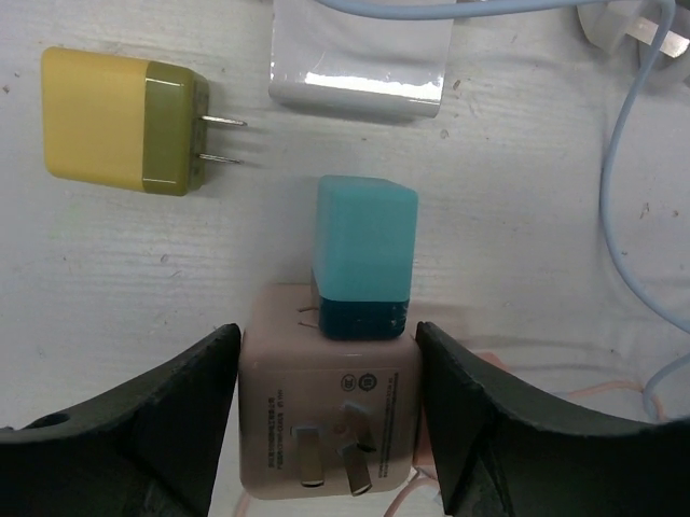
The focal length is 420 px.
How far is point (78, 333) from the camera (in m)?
0.173
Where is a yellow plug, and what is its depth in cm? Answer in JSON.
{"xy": [125, 119], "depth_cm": 12.8}
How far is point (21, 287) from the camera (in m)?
0.166
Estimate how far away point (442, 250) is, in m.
0.178
